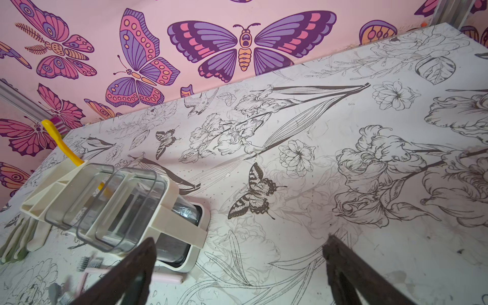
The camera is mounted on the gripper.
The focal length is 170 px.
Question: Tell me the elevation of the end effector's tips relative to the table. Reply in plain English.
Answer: To bring its tips level with the table, the hand must descend 5.1 inches.

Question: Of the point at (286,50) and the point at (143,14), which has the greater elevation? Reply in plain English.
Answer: The one that's higher is the point at (143,14).

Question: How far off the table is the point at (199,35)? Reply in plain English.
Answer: Relative to the table, the height of the point at (199,35) is 4.4 inches.

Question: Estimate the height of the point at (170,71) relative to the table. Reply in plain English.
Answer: The point at (170,71) is 2.4 inches above the table.

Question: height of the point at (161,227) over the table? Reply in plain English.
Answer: The point at (161,227) is 3.4 inches above the table.

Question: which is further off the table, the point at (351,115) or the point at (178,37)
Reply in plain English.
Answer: Of the point at (351,115) and the point at (178,37), the point at (178,37) is higher.

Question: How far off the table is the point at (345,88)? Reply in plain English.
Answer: Relative to the table, the height of the point at (345,88) is 0.0 inches.

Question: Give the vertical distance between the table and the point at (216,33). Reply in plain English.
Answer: Relative to the table, the height of the point at (216,33) is 4.1 inches.

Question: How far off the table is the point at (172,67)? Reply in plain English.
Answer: Measured up from the table, the point at (172,67) is at 2.7 inches.

